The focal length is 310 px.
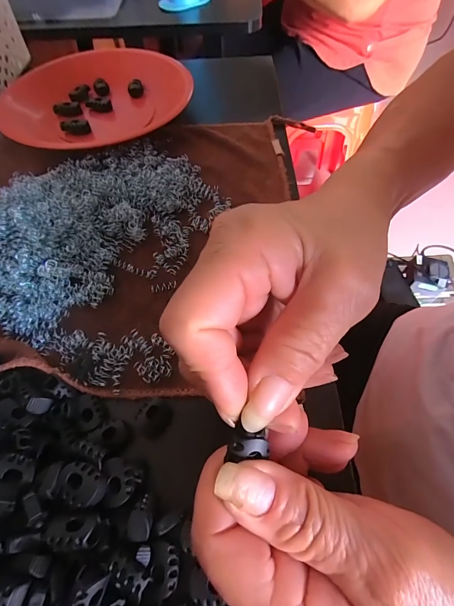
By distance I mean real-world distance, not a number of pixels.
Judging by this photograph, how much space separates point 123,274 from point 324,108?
0.816m

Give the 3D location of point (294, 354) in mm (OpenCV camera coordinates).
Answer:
(24, 19, 112)

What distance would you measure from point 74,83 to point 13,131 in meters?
0.126

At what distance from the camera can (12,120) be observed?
0.962 feet

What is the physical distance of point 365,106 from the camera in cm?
85.1

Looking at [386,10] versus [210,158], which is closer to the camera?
[210,158]

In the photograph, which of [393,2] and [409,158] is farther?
[393,2]

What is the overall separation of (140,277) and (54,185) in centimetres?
11.4

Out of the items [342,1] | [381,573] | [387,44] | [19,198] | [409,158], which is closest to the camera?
[381,573]

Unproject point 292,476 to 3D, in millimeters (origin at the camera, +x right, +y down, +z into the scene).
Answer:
(23, 61, 110)

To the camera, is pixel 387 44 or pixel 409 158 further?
pixel 387 44

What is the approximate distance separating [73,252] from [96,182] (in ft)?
0.225

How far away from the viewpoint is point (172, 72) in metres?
0.344

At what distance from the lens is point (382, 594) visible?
90 mm

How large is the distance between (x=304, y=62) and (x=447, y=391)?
825mm

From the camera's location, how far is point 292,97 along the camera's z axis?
782 mm

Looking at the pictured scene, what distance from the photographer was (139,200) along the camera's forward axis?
25.8 centimetres

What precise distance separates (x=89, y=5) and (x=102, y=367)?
2.070 feet

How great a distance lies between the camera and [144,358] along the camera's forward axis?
0.199 meters

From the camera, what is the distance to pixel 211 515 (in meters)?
0.107

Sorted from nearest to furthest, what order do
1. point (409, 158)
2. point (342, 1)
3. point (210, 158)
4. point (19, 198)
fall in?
point (409, 158)
point (19, 198)
point (210, 158)
point (342, 1)

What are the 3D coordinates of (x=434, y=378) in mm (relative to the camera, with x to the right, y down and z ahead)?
(172, 62, 259)

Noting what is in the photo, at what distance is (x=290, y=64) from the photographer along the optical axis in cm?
74.7
